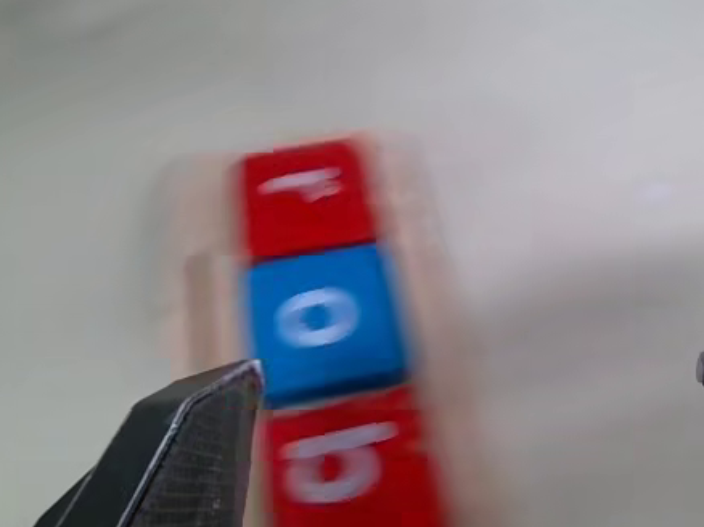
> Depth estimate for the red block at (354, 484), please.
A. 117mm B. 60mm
A
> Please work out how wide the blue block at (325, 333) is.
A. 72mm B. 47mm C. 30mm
C
